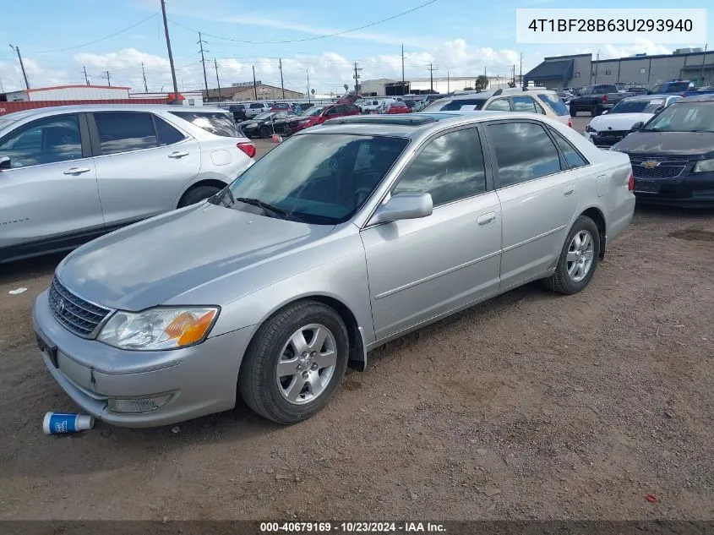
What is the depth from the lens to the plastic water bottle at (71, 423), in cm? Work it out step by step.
Opposite edges: (42, 423), (94, 423)
True span across the view ~ 29.0 cm
Apparent span = 94 - 42 = 52 px
Focal length ~ 560 px
Distance from the camera = focal length * true span / apparent span = 560 * 29.0 / 52 = 312.3 cm
